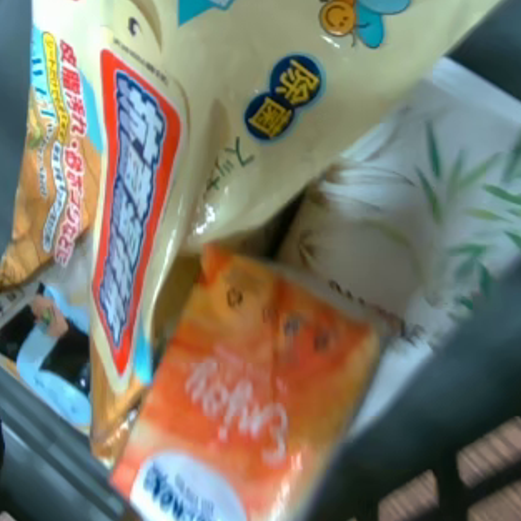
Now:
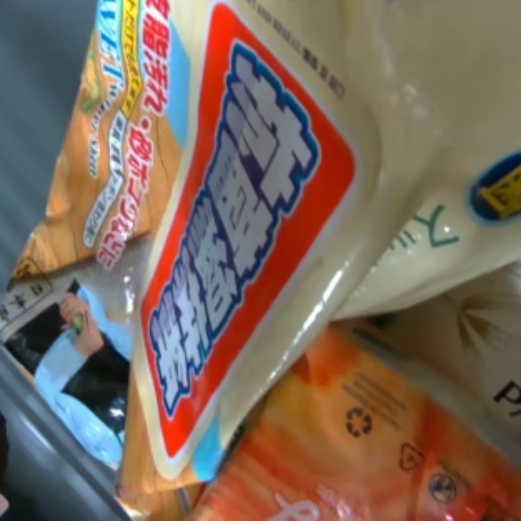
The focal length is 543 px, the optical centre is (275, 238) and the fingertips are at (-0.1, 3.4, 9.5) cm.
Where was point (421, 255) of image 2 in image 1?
[239, 174]
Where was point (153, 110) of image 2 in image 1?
[78, 133]
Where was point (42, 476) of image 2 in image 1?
[16, 470]
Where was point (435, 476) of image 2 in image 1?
[285, 322]
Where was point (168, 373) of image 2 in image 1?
[114, 319]
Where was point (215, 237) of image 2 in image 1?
[127, 203]
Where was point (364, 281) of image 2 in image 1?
[212, 200]
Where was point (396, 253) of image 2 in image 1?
[228, 179]
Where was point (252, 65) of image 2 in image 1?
[126, 82]
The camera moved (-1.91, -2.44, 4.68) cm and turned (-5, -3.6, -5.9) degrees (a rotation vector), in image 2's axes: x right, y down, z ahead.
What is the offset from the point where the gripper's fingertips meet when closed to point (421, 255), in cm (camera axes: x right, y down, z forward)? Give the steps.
Match in image 1: (239, 174)
Lens distortion: small
Without the rotation = (239, 174) rotated by (5, 3.6, 5.9) degrees = (282, 124)
Parallax in x = 282 - 421 = -139 px
Pixels from centre = 282 - 275 = 7 px
Depth = (focal length × move right - pixels from centre × move ahead) / parallax = (543 × (-1.91) - 7 × 4.68) / (-139) = (-1037.13 - 32.76) / (-139) = -1069.89 / (-139) = 7.7 cm
Right of the camera = (x - centre x) × depth / focal length = (421 - 275) × 7.7 / 543 = 2.1 cm
Down from the camera = (y - centre y) × depth / focal length = (255 - 238) × 7.7 / 543 = 0.2 cm
From the fingertips = (right, down, depth) - fingertips = (2.1, 0.2, 7.7) - (-0.1, 3.4, 9.5) = (2.2, -3.2, -1.8) cm
Between the fingers? no
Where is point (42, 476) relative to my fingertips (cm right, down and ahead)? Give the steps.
Match in image 1: (16, 470)
Lens distortion: small
Without the rotation = (16, 470) rotated by (5, 3.6, 5.9) degrees = (45, 386)
Parallax in y = 386 - 476 = -90 px
Pixels from centre = 386 - 238 = 148 px
Depth = (focal length × move down - pixels from centre × move ahead) / parallax = (543 × (-2.44) - 148 × 4.68) / (-90) = (-1324.92 - 692.64) / (-90) = -2017.56 / (-90) = 22.4 cm
Right of the camera ≈ -9.7 cm
Down from the camera ≈ 9.9 cm
From the fingertips = (right, down, depth) - fingertips = (-9.7, 9.9, 22.4) - (-0.1, 3.4, 9.5) = (-9.6, 6.5, 12.9) cm
Between the fingers? no
